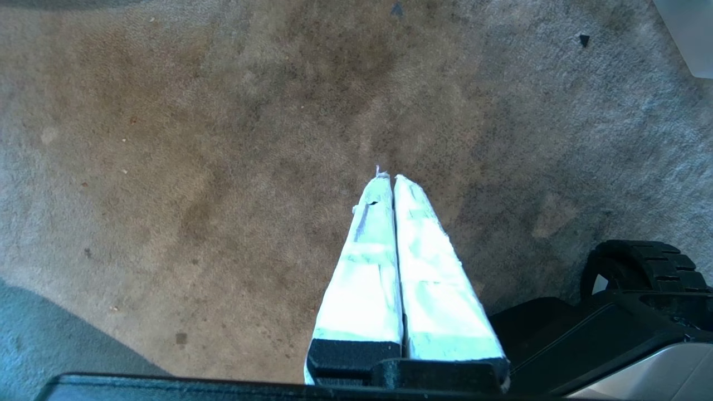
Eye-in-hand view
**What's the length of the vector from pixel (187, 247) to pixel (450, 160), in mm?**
About 387 mm apart.

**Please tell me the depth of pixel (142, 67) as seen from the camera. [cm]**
I'd say 46.0 cm.

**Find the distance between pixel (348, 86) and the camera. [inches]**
Looks like 18.0 in.

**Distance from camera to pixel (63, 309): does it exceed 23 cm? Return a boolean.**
true

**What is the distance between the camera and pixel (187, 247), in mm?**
Maybe 520 mm.

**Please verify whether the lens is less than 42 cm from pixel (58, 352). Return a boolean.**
false

